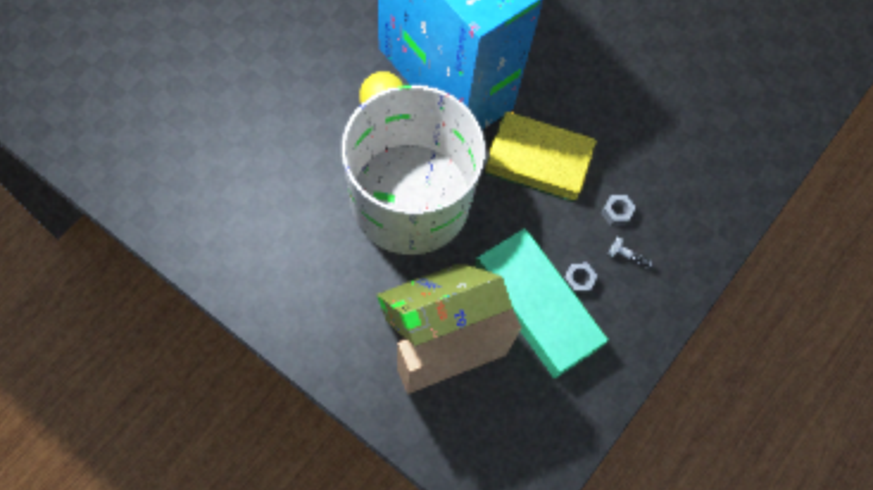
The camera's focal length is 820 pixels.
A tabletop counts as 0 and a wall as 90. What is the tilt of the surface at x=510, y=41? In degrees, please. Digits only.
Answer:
90
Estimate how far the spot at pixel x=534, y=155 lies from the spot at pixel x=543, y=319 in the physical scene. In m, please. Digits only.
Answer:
0.204
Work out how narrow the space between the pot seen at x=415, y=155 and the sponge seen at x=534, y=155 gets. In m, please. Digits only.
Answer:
0.025
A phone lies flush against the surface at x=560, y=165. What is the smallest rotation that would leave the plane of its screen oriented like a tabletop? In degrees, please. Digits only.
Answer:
0
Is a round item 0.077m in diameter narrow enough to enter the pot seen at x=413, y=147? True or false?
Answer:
true
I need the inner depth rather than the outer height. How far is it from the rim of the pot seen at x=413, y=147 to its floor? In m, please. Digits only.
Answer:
0.123
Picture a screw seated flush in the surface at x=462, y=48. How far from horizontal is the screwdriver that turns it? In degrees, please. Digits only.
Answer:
0
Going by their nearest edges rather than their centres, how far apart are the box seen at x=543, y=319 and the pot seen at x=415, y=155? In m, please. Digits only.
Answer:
0.042
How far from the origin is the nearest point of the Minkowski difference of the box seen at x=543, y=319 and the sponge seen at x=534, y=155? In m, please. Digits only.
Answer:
0.067
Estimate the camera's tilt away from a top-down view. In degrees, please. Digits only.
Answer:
22
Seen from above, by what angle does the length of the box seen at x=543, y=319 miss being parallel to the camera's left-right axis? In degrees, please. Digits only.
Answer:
56
